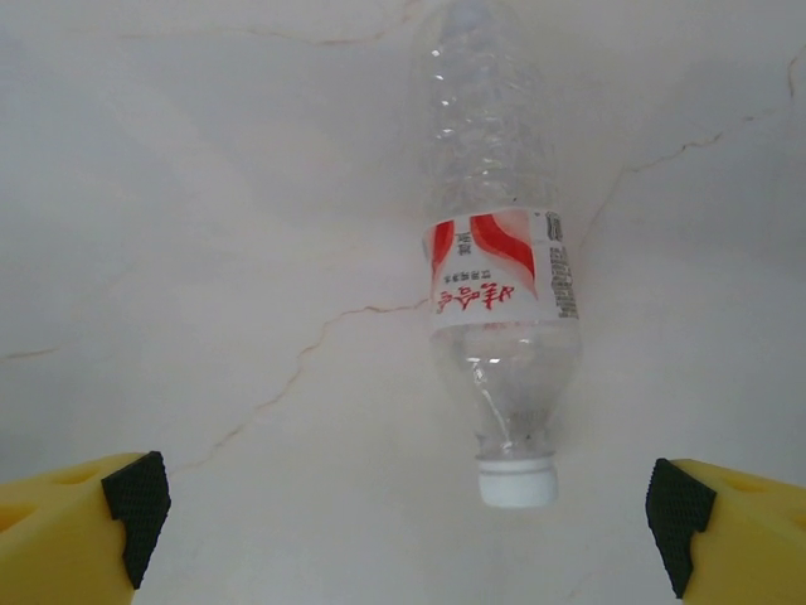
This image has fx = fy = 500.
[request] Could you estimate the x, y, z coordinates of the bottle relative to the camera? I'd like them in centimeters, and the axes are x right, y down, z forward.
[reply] (4.1, 1.5, 19.4)
